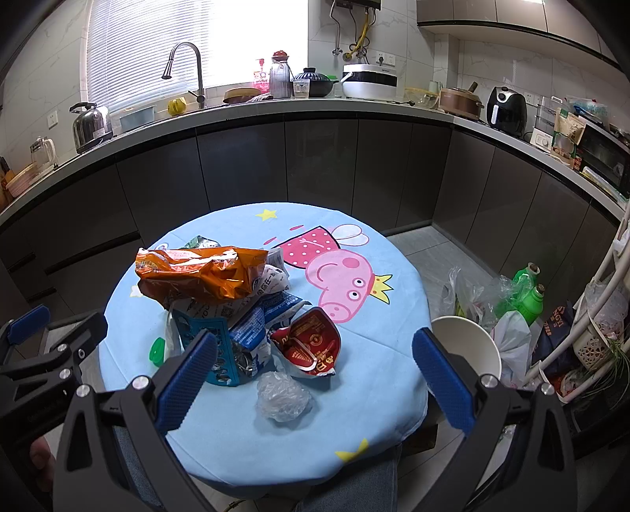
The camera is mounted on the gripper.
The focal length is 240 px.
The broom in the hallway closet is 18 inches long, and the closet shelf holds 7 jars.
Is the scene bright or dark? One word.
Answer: Bright
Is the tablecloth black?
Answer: No, it's light blue.
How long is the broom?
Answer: 18 inches
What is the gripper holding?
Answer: Nothing.
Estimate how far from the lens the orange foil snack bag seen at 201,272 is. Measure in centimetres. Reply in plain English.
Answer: The range from the camera to the orange foil snack bag seen at 201,272 is 21.0 centimeters.
